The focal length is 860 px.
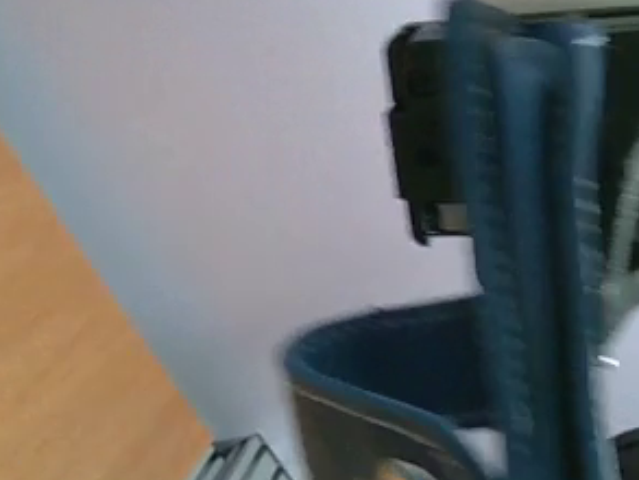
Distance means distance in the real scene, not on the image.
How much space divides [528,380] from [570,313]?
1.1cm

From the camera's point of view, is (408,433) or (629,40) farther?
(629,40)

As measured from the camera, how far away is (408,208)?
24.5cm

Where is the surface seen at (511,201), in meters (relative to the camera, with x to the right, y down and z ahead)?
(0.024, -0.005, 0.104)

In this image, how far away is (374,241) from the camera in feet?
2.525

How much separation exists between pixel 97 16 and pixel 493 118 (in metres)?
0.706

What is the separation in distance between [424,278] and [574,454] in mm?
666

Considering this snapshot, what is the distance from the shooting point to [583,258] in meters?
0.102

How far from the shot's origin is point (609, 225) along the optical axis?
0.152 metres

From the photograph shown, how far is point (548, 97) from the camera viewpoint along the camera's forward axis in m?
0.101

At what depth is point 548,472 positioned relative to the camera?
0.107 meters

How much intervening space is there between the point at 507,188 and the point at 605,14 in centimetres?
12.0

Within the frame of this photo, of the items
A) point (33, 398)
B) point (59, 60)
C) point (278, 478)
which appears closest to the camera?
point (33, 398)

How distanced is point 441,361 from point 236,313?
705mm

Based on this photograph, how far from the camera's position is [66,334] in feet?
2.349

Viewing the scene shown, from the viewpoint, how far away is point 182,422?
2.573 ft

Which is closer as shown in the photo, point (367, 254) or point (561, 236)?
point (561, 236)

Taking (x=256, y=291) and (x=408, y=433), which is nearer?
(x=408, y=433)

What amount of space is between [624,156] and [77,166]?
2.293 ft

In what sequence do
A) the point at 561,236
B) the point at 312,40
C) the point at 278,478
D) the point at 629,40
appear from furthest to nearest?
the point at 278,478, the point at 312,40, the point at 629,40, the point at 561,236

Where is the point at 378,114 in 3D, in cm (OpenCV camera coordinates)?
(5.1, -10.7, 72.8)

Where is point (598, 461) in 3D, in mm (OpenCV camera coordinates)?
(36, 29, 108)

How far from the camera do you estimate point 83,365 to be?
28.18 inches
